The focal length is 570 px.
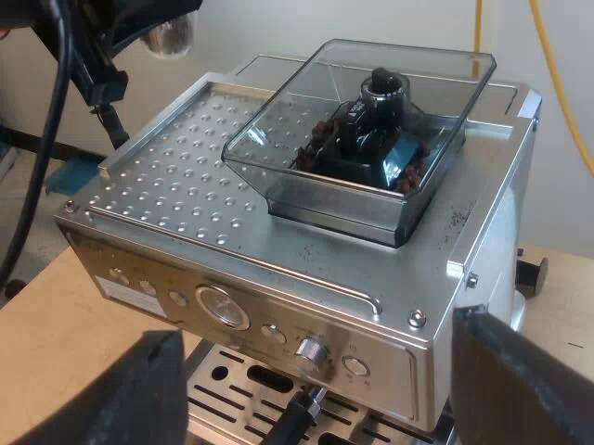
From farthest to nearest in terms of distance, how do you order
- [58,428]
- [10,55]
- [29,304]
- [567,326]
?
[10,55], [29,304], [567,326], [58,428]

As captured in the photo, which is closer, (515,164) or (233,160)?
(233,160)

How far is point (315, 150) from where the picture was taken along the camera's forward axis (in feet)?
1.355

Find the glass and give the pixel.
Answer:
(169, 37)

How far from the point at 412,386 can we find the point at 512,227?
18.3 cm

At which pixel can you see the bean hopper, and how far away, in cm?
(371, 139), 38.3 cm

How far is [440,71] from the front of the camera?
16.90 inches

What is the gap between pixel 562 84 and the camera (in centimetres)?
110.8

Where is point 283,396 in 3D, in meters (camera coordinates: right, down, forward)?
(-0.023, 0.174, 0.603)

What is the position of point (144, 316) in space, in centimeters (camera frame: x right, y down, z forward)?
(-22.3, 11.6, 78.8)

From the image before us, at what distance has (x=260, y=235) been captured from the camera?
1.271 feet

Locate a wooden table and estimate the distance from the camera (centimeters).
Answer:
(46, 315), 81.9 centimeters

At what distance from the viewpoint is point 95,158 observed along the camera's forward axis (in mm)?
2411

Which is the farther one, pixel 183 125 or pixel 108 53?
pixel 183 125

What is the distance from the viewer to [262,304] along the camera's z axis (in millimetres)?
368

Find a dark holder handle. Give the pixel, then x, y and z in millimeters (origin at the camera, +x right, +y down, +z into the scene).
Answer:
(290,426), at (-12, 157, 461)

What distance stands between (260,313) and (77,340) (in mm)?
494

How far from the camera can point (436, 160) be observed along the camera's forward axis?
12.75 inches

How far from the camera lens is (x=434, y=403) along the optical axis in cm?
35.3

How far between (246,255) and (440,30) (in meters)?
0.969

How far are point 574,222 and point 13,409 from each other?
1.172 meters
